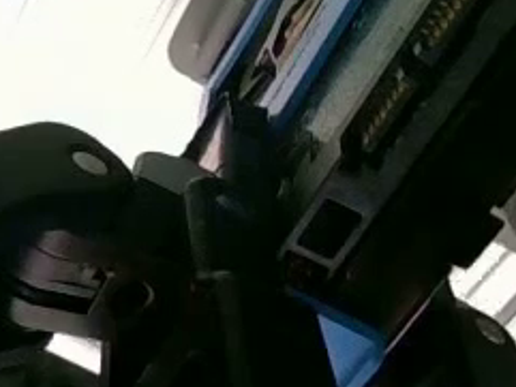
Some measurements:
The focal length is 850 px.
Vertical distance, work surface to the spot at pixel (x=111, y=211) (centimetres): 22.4
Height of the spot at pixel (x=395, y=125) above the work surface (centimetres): 21.7
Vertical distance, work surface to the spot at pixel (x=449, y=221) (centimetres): 22.1
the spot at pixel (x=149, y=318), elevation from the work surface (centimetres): 22.8
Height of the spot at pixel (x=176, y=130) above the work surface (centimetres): 0.0
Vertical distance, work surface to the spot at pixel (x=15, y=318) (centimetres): 23.4
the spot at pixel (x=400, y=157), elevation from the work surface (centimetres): 22.0
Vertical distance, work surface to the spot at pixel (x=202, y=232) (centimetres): 22.6
